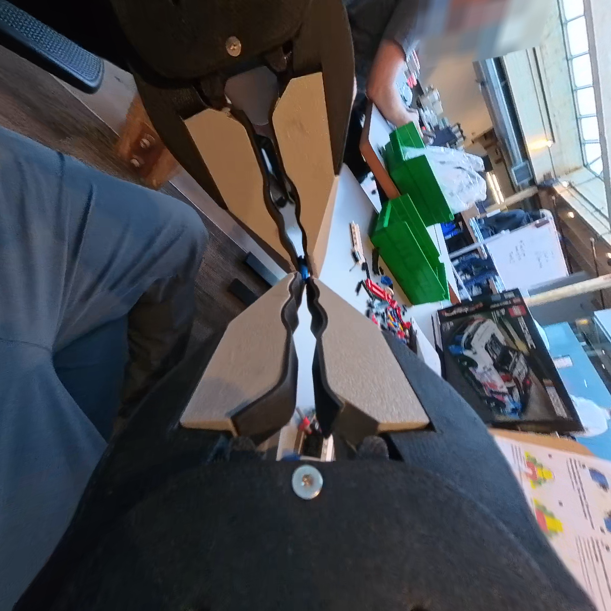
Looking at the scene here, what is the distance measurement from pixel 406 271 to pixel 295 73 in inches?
26.73

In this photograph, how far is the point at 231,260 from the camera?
1206 millimetres

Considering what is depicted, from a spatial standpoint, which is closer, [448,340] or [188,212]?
[188,212]

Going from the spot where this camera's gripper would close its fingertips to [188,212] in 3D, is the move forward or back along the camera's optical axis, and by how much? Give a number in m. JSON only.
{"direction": "forward", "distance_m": 0.308}

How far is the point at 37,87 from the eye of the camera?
831 mm

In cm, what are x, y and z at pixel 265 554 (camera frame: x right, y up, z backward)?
(-0.6, -4.0, -4.1)

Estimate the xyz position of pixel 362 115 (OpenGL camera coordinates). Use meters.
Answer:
(0.266, 0.886, -1.199)

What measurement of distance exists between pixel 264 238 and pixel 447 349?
0.919m

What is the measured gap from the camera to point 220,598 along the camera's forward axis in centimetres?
3.7

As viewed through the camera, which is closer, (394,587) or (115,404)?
(394,587)

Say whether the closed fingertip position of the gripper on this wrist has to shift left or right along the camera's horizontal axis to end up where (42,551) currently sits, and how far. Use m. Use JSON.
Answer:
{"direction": "left", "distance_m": 0.221}

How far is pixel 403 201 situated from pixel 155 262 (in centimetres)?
70.8

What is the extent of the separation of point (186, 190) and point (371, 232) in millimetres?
885

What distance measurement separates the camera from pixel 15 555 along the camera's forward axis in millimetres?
208

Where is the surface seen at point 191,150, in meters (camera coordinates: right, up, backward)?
(-0.053, 0.072, -0.119)

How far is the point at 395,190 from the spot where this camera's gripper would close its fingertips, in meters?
0.774

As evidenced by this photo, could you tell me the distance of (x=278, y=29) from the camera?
0.096 m

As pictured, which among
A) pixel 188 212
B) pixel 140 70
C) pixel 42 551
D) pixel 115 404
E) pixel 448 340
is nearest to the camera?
pixel 140 70

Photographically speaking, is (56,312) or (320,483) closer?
(320,483)

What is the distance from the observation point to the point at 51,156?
0.995 ft

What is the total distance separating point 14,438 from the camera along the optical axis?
0.224 metres

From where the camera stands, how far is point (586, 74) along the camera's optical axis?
14.882ft

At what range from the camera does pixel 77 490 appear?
9.43 inches

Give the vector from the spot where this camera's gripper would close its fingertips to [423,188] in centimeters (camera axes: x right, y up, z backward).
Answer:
(36.2, 34.5, -63.5)

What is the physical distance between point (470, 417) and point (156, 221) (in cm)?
45.3

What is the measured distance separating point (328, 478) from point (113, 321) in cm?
42.5

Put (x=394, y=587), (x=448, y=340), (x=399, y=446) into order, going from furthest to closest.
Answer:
(x=448, y=340)
(x=399, y=446)
(x=394, y=587)
